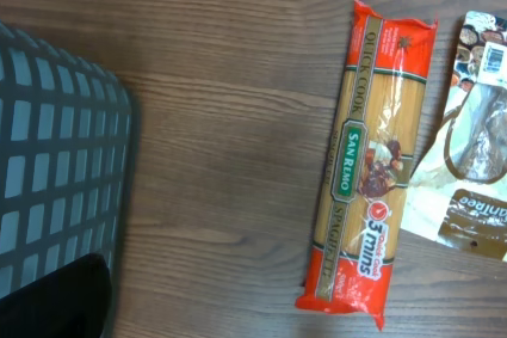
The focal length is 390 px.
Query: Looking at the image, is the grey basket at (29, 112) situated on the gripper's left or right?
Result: Left
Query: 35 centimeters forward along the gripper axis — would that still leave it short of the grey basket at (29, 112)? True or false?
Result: False
